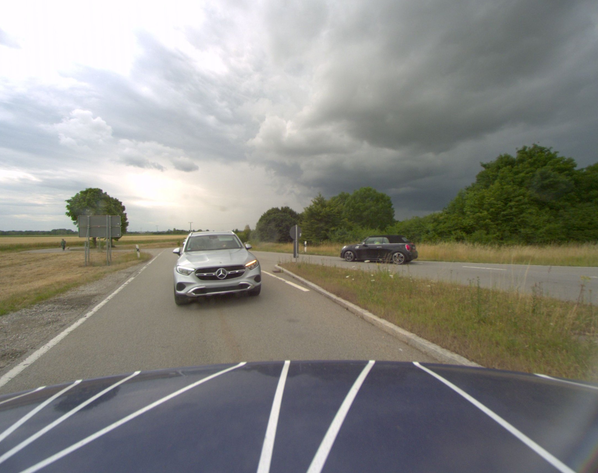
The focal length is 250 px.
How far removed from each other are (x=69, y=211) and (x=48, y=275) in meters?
25.4

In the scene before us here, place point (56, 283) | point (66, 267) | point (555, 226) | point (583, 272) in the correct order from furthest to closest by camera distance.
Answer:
point (555, 226) → point (66, 267) → point (583, 272) → point (56, 283)

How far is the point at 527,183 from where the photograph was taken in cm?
2632

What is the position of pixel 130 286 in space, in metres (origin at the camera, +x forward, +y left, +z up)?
(8.12, 5.68, -1.68)

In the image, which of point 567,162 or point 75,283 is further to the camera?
point 567,162

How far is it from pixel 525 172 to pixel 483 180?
443cm

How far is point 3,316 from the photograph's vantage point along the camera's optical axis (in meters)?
5.05

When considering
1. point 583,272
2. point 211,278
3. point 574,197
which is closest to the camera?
point 211,278

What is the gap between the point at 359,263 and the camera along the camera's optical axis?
1388 centimetres

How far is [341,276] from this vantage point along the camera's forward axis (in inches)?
315

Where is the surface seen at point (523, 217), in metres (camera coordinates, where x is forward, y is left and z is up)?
(22.24, -19.06, 1.64)

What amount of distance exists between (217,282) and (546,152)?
33.6 m

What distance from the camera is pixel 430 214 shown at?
26699mm

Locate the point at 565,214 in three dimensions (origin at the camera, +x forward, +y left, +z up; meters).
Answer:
(21.80, -21.97, 1.83)

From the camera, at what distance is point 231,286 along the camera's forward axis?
505 centimetres

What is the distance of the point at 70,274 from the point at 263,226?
3555 cm

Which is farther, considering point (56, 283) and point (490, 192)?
point (490, 192)

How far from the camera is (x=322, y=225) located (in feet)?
94.6

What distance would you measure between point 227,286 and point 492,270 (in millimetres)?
11081

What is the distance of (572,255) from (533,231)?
28.4 ft

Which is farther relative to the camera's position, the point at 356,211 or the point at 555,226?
the point at 356,211

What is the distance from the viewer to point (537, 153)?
2493cm

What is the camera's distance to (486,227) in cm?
2327
